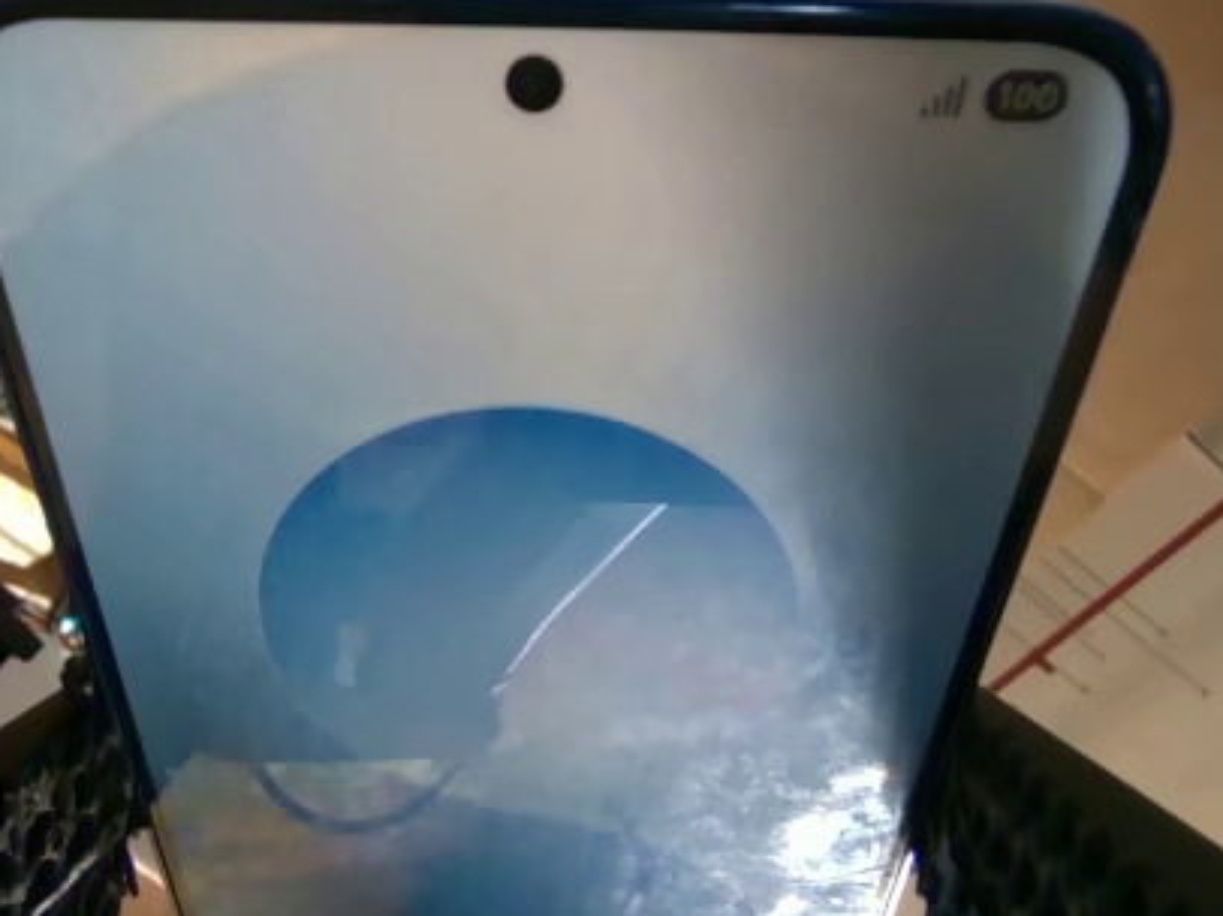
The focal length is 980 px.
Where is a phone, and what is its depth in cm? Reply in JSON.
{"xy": [549, 293], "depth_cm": 6.9}
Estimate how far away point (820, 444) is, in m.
0.074
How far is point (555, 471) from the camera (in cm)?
7.6
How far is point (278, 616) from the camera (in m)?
0.084
